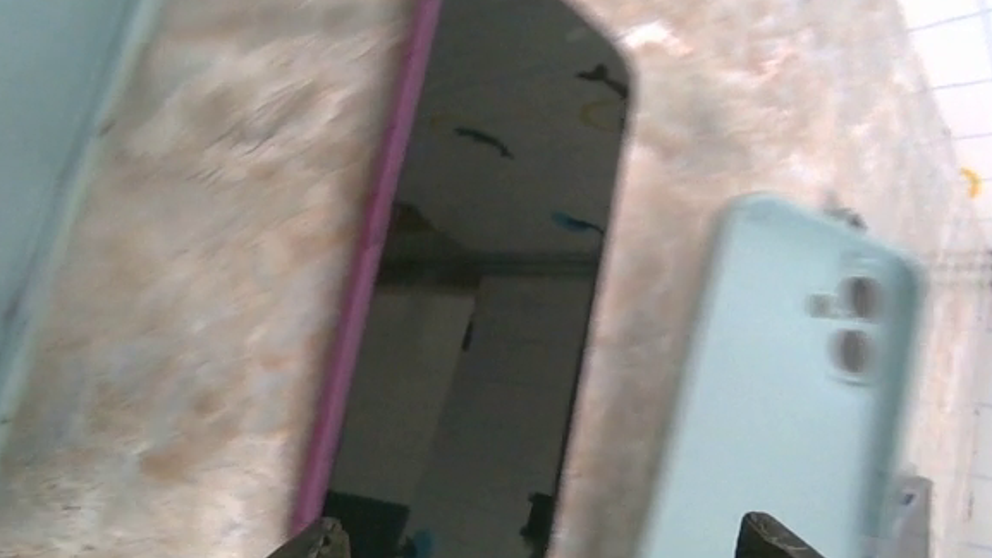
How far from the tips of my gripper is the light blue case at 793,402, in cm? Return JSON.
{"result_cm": 12.4}
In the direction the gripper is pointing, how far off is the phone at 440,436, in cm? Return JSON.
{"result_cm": 4.7}
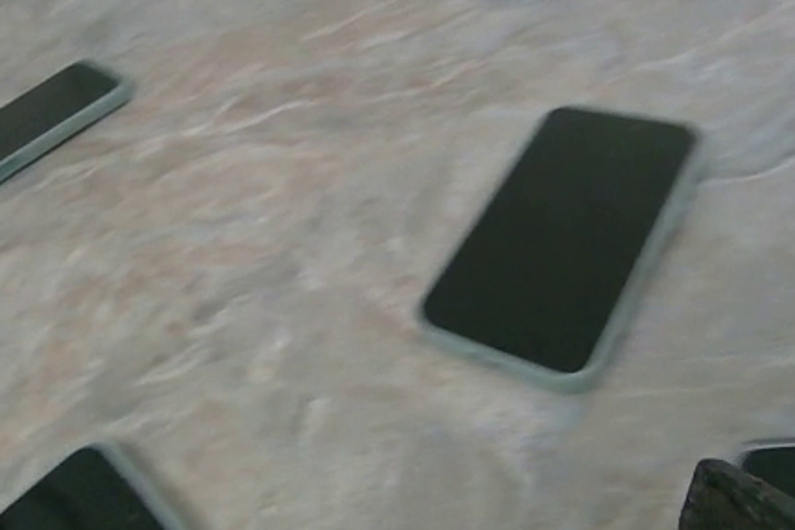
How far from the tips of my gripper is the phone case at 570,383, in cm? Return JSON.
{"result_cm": 17.8}
